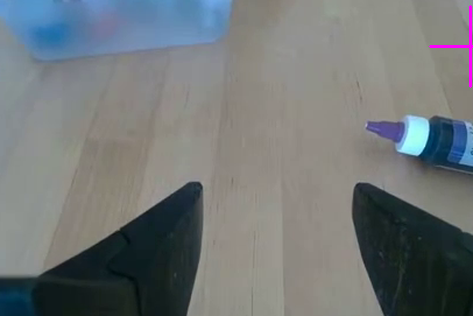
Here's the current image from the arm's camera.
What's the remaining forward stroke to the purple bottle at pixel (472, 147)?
5.4 in
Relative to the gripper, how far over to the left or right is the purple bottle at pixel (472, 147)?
5.5 in right
